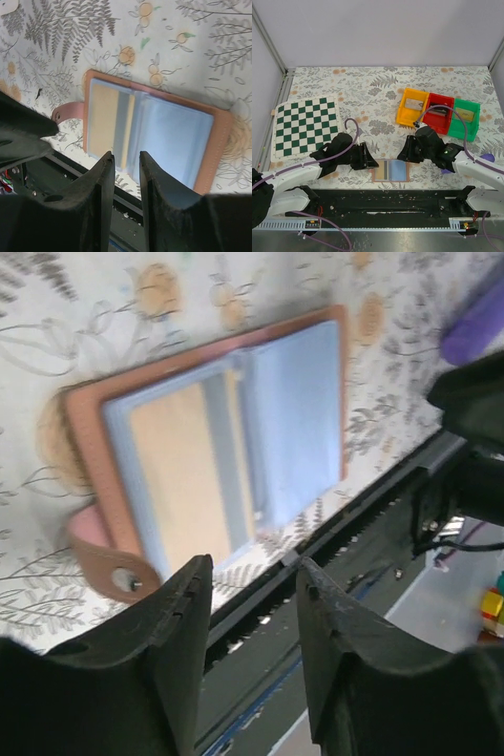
Relative to the gripper, how far over to the left or right is the strap @ (110, 562)? Round it. Say it as you would aloud.
=> left four centimetres
